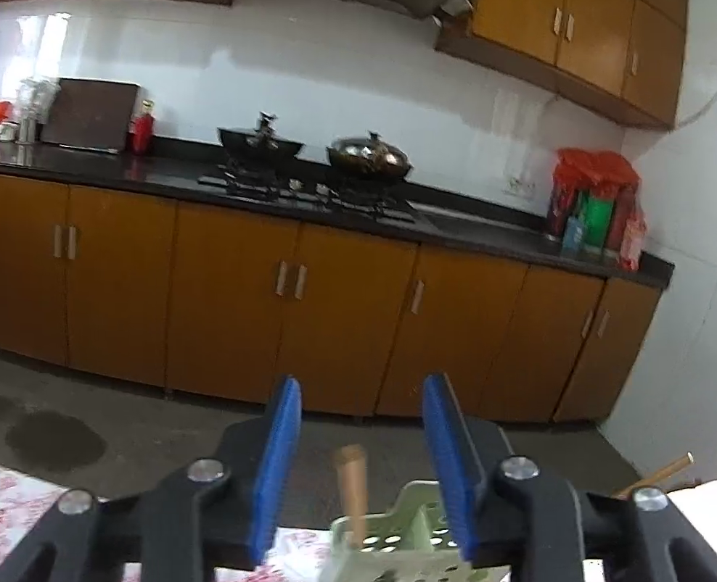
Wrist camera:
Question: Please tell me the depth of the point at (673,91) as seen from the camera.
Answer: 153.0cm.

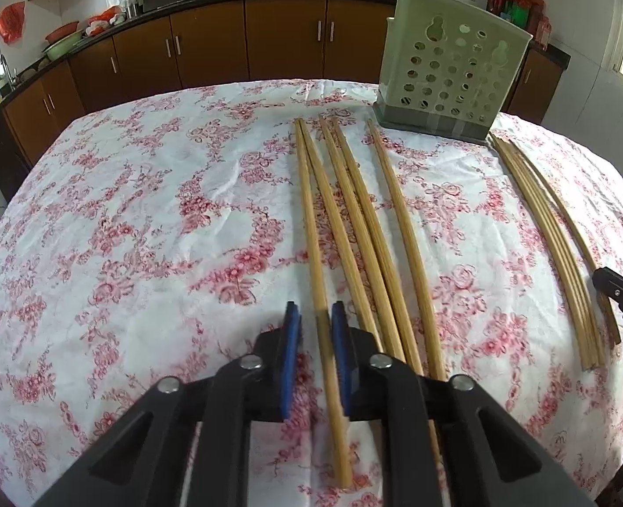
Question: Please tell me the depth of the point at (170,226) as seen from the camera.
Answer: 15.9cm.

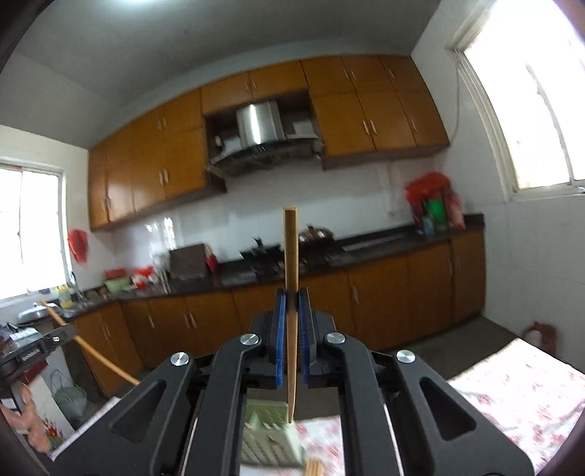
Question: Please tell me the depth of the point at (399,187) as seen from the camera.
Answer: 185.7cm.

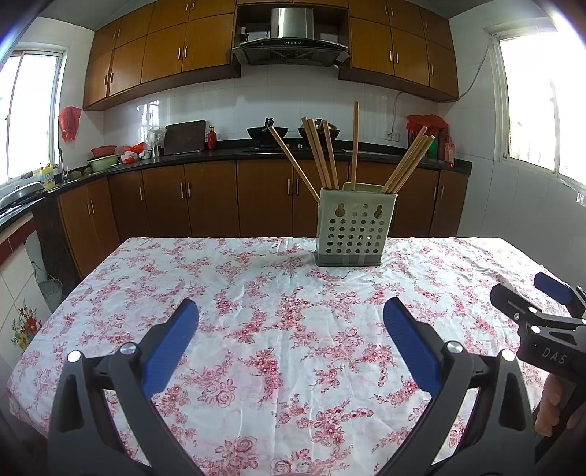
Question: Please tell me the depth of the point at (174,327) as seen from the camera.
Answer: 8.4cm.

